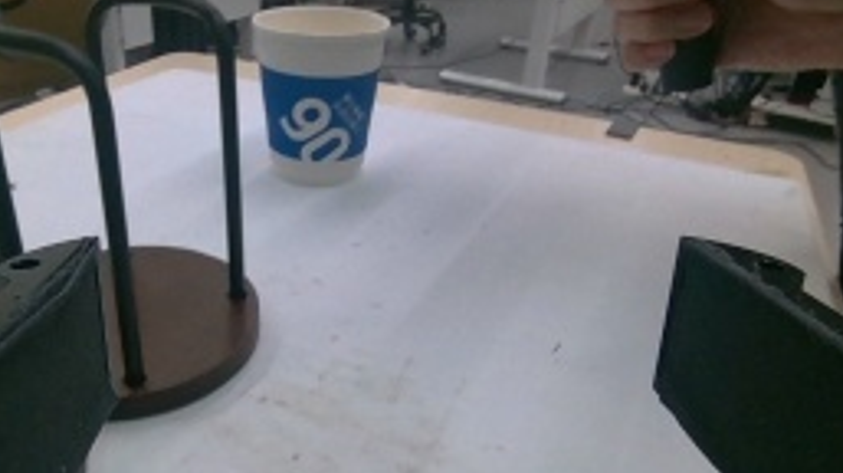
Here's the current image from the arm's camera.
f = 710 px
The object referred to as the cup seen at [319, 90] is roughly 110 mm long.
The real-world width of the cup seen at [319, 90] is close to 64 mm.
The cup seen at [319, 90] appears at a camera distance of 395 mm.
